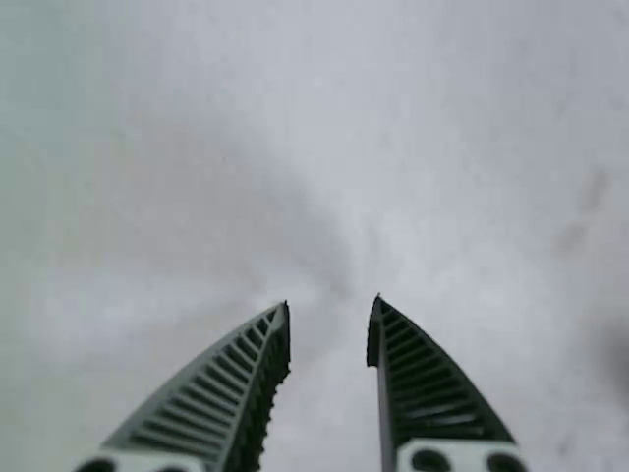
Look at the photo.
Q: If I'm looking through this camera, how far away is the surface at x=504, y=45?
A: ~12.8 cm
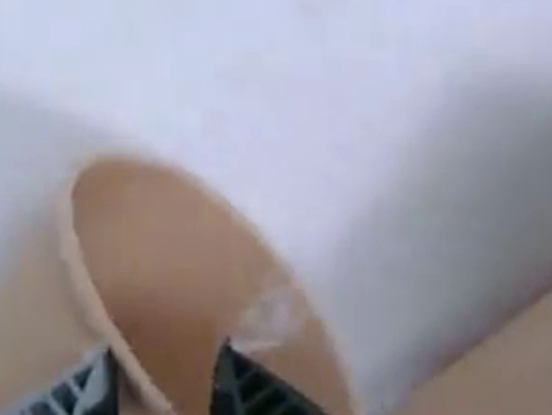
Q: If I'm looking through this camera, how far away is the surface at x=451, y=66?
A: ~18.0 cm
